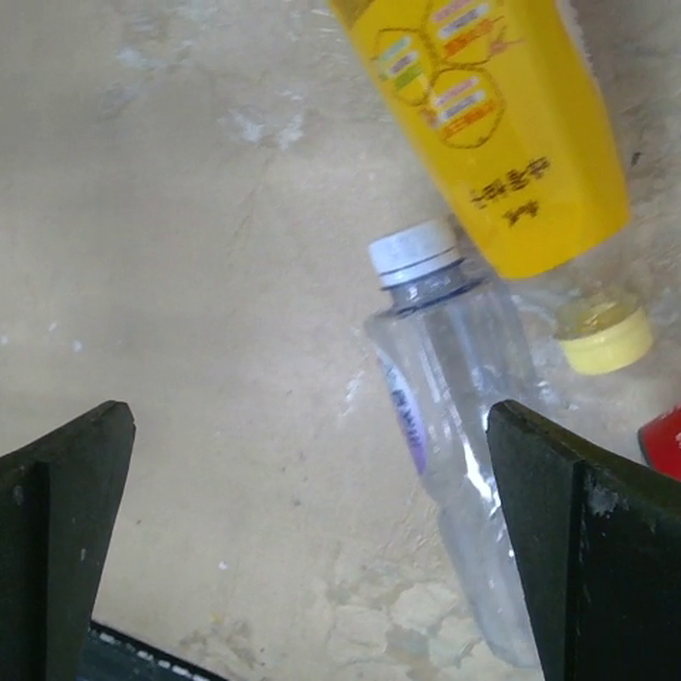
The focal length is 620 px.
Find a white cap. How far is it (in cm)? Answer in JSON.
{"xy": [410, 254], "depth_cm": 22.0}
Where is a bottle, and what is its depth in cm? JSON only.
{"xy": [477, 64], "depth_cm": 17.4}
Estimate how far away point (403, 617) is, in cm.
32.9
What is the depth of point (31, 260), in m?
0.378
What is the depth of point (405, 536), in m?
0.312
